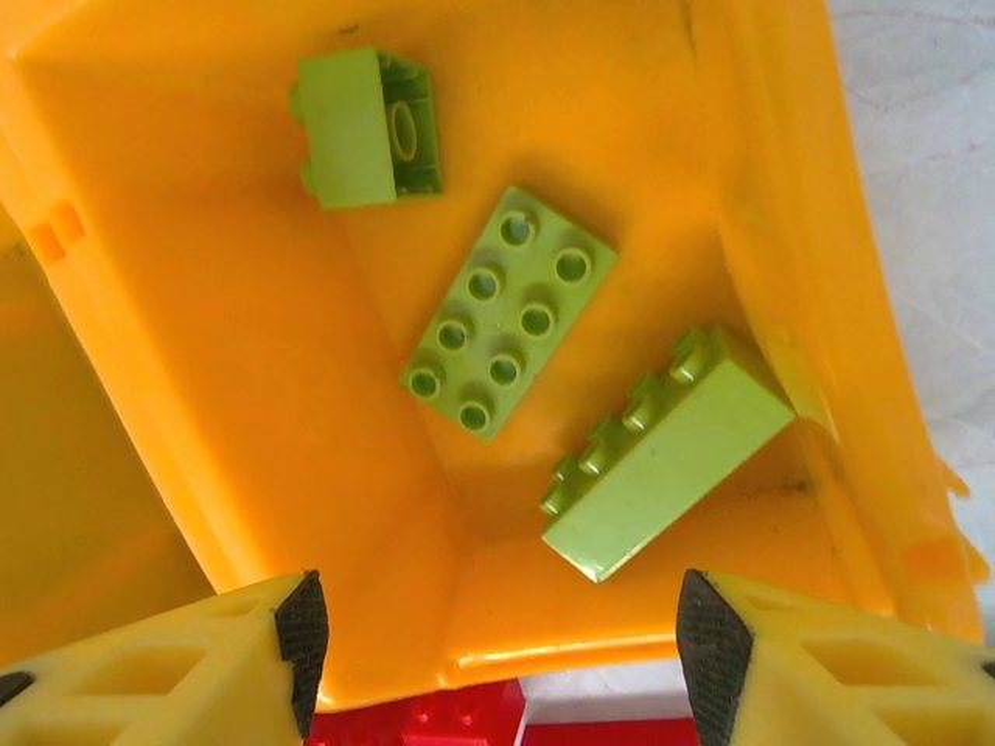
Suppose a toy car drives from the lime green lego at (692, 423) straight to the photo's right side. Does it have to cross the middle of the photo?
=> no
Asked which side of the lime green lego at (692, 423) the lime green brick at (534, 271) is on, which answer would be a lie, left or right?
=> right
